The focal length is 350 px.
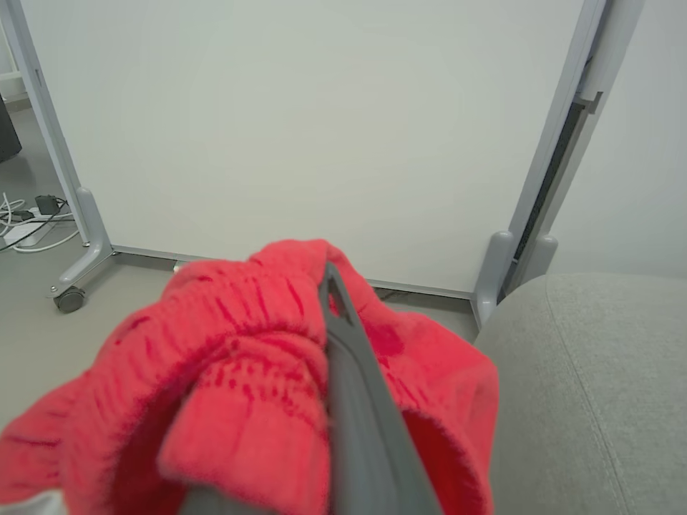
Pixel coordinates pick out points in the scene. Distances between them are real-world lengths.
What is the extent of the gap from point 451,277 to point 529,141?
1.008 feet

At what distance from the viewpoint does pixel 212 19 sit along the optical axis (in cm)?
55.1

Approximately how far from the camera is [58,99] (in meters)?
0.658

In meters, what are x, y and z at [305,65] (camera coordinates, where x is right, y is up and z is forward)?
(-0.065, 0.323, 0.576)

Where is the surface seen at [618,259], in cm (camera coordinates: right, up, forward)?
(52.9, -0.3, 70.1)

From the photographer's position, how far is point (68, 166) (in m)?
0.752

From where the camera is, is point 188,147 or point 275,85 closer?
point 275,85

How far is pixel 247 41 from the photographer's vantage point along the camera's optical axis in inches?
22.22

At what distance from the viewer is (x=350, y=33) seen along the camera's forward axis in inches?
21.39

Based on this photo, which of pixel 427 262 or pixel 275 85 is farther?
pixel 427 262

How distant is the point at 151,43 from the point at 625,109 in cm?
79.3

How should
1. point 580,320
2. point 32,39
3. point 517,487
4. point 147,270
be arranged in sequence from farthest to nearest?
point 147,270 → point 32,39 → point 580,320 → point 517,487

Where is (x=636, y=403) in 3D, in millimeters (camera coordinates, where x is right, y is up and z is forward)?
(221, -111, 272)

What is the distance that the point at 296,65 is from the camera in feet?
1.893

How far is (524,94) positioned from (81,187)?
943mm

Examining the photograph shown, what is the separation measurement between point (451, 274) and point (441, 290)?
0.050 metres

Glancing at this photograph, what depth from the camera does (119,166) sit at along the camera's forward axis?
0.731m

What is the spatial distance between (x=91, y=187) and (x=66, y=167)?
0.069 metres

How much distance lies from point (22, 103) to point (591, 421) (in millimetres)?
3373

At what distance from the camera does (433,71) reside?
559 mm

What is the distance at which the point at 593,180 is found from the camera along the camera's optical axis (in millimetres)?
624

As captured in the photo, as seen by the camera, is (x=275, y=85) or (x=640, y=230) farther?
(x=640, y=230)

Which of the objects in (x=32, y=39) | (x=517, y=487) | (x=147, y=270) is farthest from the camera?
(x=147, y=270)
